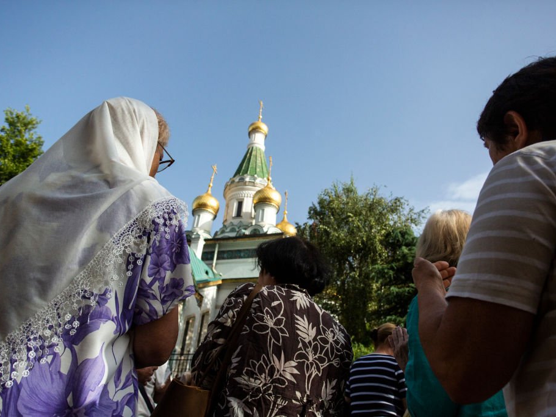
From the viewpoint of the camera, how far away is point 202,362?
2036mm

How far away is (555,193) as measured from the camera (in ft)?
3.51

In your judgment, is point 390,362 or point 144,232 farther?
point 390,362

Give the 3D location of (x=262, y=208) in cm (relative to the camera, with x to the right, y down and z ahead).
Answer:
(-106, 0, 2876)

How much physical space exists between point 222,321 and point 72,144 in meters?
1.10

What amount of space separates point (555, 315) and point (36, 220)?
1717 millimetres

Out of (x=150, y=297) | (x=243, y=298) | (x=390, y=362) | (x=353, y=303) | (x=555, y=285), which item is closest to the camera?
(x=555, y=285)

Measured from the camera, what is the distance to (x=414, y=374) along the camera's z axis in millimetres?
1800

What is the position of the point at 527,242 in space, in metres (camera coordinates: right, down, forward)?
(0.59, 0.08, 1.03)

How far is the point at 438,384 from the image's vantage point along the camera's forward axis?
1707mm

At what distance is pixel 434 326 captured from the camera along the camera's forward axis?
114 centimetres

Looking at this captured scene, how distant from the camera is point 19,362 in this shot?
56.7 inches

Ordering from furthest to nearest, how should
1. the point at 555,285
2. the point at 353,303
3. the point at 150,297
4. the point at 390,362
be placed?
1. the point at 353,303
2. the point at 390,362
3. the point at 150,297
4. the point at 555,285

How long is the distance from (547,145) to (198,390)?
1.54 meters

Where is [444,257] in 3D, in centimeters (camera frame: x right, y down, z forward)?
(80, 24, 211)

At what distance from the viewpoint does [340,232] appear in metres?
19.0

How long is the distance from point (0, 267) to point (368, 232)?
59.2 feet

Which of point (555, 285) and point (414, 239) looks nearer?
point (555, 285)

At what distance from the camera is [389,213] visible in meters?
20.0

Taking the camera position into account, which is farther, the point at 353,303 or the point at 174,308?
the point at 353,303

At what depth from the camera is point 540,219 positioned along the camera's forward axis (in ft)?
3.43

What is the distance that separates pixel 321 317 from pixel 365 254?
17022mm

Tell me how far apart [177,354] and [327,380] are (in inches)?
753
